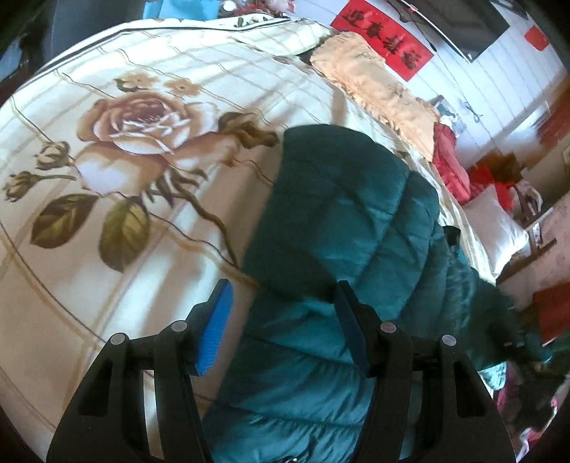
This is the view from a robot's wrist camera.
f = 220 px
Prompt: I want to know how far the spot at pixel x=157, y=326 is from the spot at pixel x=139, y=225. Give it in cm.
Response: 7.2

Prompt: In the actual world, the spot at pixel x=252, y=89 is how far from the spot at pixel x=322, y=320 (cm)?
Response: 33.3

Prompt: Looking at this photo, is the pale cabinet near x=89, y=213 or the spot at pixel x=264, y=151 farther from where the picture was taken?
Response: Can't see any pale cabinet

